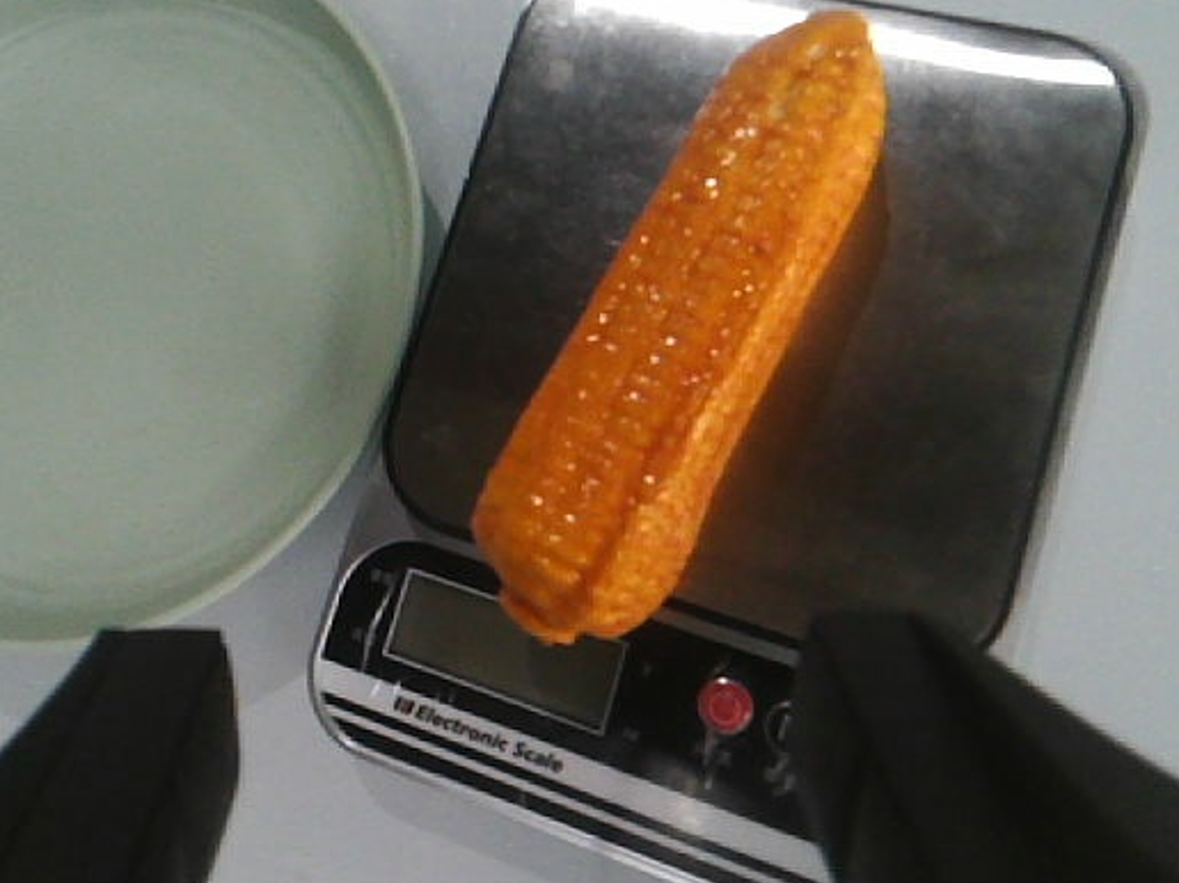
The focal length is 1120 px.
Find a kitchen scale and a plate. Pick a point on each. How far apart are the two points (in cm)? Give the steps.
Kitchen scale: at (889, 474), depth ≈ 23.4 cm
Plate: at (95, 229), depth ≈ 32.1 cm
Offset in the image plane ≈ 20.5 cm
Depth offset = 32.1 − 23.4 = 8.7 cm
Total distance = √(offset in the image plane² + depth offset²) = √(20.5² + 8.7²) = 22.3 cm
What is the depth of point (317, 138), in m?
0.308
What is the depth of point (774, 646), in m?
0.246
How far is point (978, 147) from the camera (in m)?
0.242
